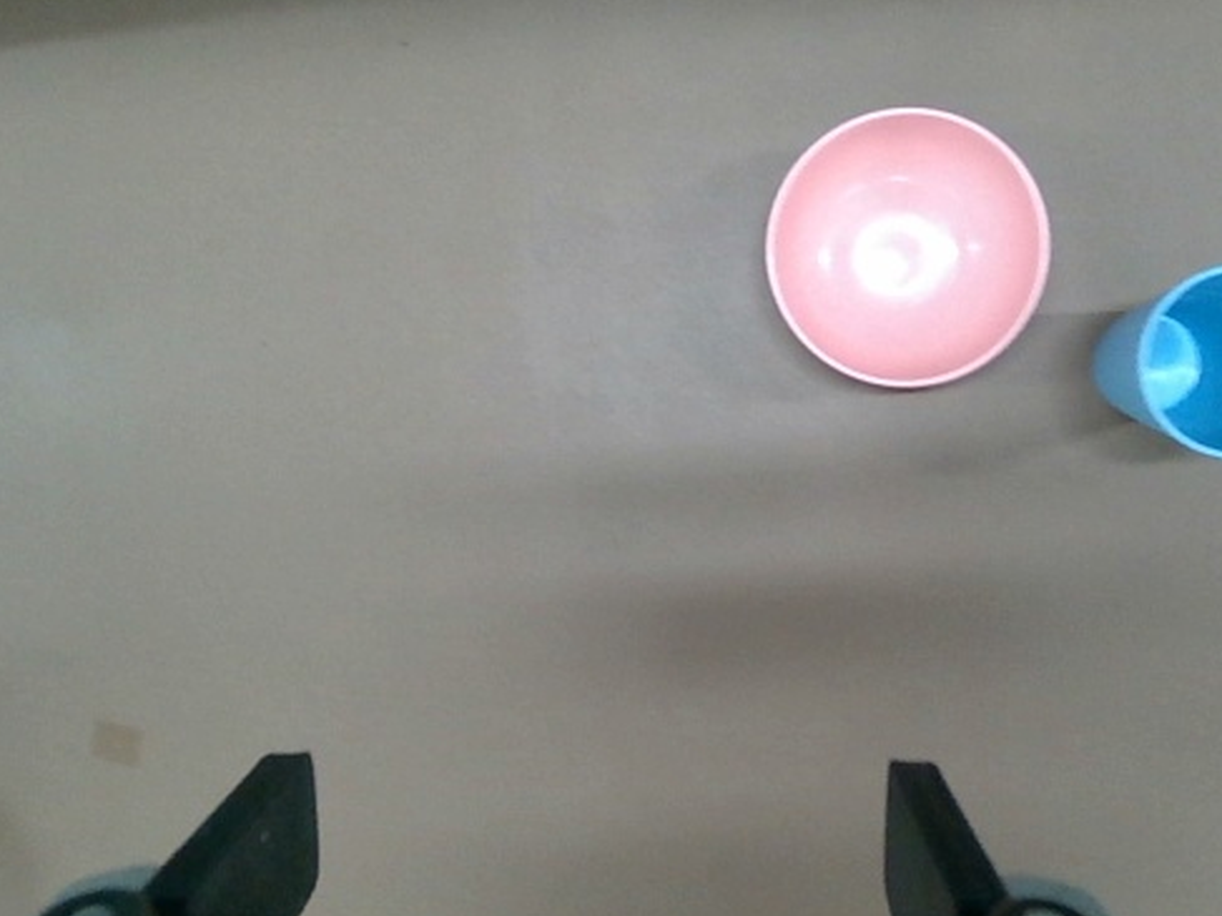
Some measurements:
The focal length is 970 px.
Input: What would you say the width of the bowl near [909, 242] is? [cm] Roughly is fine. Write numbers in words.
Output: thirteen centimetres
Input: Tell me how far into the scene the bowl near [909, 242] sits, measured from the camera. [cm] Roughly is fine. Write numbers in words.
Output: fifty-one centimetres
